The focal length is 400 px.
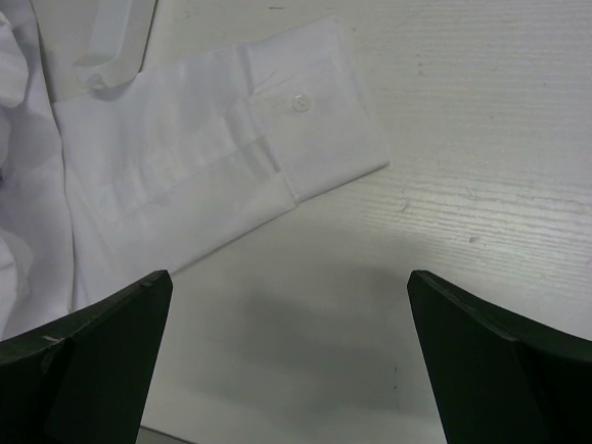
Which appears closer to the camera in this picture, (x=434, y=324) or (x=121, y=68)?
(x=434, y=324)

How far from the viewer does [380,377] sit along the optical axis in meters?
0.21

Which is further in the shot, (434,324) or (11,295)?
(11,295)

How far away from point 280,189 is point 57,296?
161 millimetres

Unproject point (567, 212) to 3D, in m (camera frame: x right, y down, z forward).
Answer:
(0.134, -0.005, 0.197)

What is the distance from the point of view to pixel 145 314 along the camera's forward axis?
12.4 centimetres

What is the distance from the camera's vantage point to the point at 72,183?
27.2 cm

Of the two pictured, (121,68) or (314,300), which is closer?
(314,300)

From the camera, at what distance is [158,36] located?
0.27m

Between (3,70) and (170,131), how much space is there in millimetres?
121

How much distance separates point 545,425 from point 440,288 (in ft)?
0.17

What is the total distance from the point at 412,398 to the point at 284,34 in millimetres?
219

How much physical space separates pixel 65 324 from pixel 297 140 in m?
0.16

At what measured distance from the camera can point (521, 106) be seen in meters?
0.20

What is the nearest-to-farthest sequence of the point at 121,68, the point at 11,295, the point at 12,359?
the point at 12,359 < the point at 11,295 < the point at 121,68

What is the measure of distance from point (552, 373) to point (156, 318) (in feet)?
0.37

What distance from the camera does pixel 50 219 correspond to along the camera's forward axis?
27.1cm

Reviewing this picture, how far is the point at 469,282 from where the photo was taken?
20.7cm

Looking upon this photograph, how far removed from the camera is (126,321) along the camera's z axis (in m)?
0.11

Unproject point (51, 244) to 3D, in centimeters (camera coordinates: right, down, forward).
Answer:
(-16.4, 1.5, 26.7)

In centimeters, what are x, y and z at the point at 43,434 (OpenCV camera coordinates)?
(-4.7, 3.9, 7.3)

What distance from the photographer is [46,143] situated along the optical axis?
274mm

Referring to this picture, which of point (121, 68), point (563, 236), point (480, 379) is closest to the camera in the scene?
point (480, 379)
